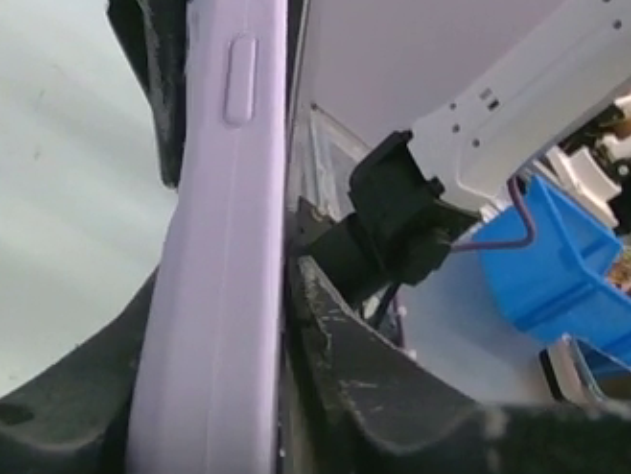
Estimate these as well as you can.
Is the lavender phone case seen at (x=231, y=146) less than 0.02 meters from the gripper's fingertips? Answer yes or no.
No
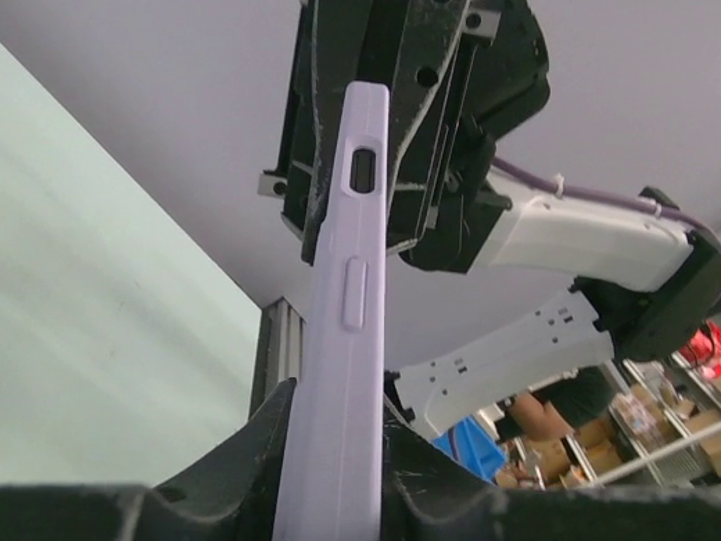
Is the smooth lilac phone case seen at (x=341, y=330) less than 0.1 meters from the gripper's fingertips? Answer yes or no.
Yes
